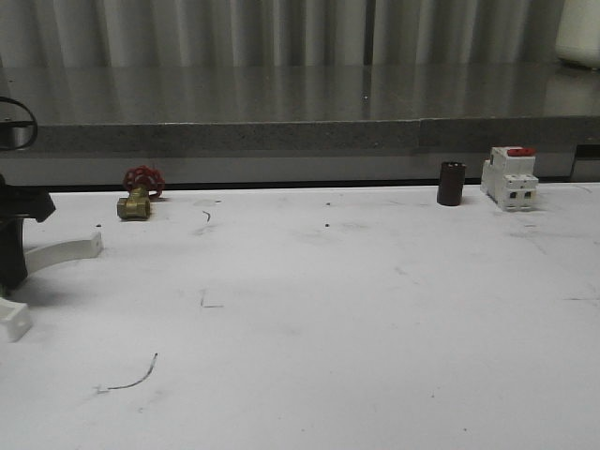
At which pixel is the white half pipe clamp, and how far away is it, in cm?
(37, 259), 44.9 cm
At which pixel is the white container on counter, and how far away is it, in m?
(577, 37), 1.012 m
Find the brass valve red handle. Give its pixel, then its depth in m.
(142, 183), 0.599 m
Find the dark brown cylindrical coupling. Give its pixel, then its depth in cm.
(450, 190), 57.9 cm
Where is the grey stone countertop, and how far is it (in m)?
(78, 110), 1.263 m
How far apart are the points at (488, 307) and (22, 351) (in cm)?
38.0
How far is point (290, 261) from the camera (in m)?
0.476
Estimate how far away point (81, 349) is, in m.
0.354
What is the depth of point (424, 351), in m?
0.349
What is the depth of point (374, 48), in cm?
120.7
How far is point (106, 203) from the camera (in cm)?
62.4
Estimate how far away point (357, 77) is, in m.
1.215
